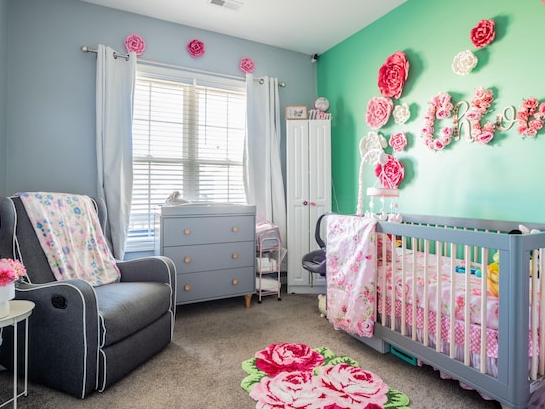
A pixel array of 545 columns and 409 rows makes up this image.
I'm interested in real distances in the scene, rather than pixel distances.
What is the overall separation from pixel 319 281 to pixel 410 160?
146 centimetres

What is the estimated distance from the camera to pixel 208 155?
317cm

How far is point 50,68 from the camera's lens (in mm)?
2588

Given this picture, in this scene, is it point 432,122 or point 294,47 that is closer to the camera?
point 432,122

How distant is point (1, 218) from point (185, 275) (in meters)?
1.24

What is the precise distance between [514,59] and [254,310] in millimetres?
2558

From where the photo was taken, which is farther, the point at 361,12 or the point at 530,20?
the point at 361,12

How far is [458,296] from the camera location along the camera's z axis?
59.7 inches

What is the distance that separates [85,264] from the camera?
207 cm

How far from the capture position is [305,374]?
5.61 ft

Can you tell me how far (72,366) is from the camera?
1.53 meters

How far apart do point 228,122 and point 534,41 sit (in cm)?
244

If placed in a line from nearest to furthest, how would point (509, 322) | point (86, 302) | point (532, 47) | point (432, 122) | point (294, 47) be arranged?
point (509, 322), point (86, 302), point (532, 47), point (432, 122), point (294, 47)

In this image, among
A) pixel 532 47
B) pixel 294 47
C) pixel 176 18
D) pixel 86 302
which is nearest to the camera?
pixel 86 302

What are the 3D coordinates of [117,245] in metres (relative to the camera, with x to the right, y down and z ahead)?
(-1.29, 0.34, 2.71)

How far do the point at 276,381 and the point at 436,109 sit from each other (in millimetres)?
2113

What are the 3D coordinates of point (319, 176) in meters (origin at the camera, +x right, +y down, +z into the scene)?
(0.48, -0.29, 3.24)

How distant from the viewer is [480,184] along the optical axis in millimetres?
2067

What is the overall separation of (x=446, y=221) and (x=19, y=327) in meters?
2.64

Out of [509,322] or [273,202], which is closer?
[509,322]

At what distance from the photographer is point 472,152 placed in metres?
2.11

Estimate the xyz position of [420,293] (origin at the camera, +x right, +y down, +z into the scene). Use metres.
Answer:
(0.79, 0.47, 1.67)

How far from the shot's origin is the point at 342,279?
2.09 meters
